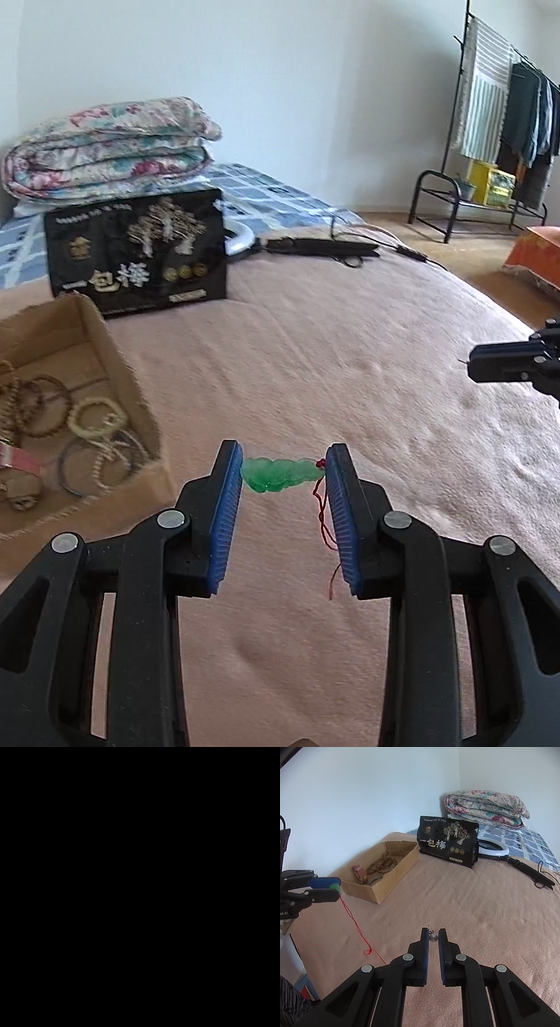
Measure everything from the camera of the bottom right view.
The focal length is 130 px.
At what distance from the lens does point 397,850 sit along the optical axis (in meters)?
0.514

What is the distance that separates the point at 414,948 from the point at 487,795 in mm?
1173

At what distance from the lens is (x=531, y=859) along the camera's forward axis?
0.476m

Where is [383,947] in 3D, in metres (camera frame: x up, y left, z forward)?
(-0.118, 0.073, 0.236)

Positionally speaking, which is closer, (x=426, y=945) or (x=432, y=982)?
(x=426, y=945)

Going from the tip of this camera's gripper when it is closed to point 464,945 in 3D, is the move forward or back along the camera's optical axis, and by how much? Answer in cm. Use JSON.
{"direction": "forward", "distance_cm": 9.5}

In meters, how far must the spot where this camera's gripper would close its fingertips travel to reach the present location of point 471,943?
0.142

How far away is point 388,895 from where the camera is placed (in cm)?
35.0

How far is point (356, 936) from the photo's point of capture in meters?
0.262

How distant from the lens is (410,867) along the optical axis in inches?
17.22

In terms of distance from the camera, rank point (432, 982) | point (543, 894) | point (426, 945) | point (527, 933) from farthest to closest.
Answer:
point (543, 894)
point (527, 933)
point (432, 982)
point (426, 945)

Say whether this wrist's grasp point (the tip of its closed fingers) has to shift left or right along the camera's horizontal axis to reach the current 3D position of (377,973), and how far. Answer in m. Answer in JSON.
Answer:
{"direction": "left", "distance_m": 0.039}

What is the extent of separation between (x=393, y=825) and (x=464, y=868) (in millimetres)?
550

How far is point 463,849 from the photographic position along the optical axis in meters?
0.401

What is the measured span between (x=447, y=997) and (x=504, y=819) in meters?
1.192

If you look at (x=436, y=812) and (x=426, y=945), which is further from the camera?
(x=436, y=812)

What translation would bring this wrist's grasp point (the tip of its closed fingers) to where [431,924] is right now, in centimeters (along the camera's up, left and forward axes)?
(-3.2, -1.1, 14.3)

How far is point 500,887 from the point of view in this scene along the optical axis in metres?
0.330

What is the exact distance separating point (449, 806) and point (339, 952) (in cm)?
124.2

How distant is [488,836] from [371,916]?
0.775m

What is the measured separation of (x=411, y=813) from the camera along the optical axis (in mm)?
824

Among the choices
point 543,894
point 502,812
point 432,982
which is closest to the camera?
point 432,982

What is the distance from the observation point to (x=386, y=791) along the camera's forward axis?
23.04 inches

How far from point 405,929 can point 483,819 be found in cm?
110.5

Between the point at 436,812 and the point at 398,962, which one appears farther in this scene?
the point at 436,812

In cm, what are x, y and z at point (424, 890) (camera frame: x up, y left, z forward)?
(-0.8, -1.2, 35.3)

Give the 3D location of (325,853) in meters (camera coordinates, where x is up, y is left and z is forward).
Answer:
(0.153, 0.419, 0.465)
